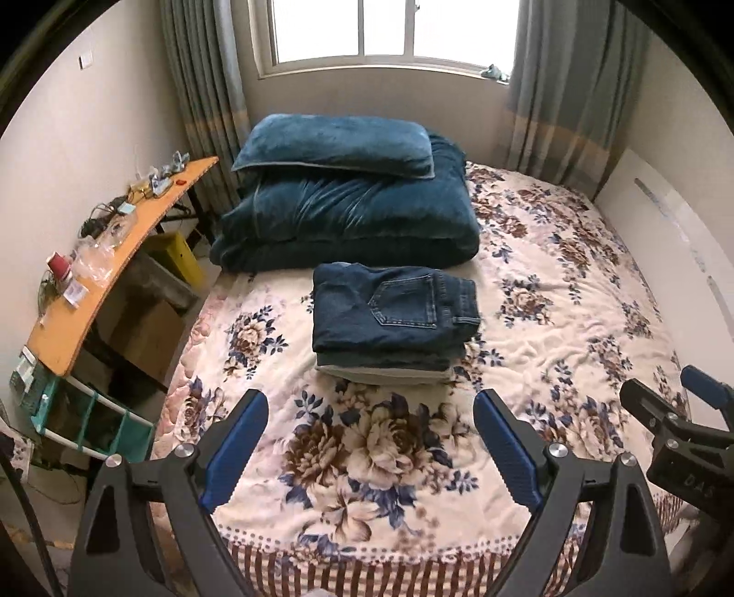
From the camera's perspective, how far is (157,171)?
1102 mm

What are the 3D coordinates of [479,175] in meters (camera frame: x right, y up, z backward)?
(0.602, 0.732, -1.301)

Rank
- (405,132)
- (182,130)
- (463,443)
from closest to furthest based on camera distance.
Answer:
1. (463,443)
2. (405,132)
3. (182,130)

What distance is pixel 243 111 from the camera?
53.41 inches

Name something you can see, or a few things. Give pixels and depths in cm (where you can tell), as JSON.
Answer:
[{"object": "folded teal duvet", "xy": [349, 216], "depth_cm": 85.2}, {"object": "cluttered orange desk", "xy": [106, 271]}, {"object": "pillow", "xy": [335, 145], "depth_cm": 85.3}]

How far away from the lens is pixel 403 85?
1.198 metres

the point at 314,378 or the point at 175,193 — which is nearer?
the point at 314,378

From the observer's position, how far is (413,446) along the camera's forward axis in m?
0.614

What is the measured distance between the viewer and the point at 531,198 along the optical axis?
3.955ft

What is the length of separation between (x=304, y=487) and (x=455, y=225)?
2.790ft

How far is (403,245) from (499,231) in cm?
48.5

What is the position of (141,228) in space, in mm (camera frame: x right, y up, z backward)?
(-939, 344, -849)

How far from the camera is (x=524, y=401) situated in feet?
2.198

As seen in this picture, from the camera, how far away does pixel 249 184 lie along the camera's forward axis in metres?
0.964

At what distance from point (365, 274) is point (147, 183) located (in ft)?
4.742

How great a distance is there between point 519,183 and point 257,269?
140.6 centimetres

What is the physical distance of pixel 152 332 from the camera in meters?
1.194

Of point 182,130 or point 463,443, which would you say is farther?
point 182,130
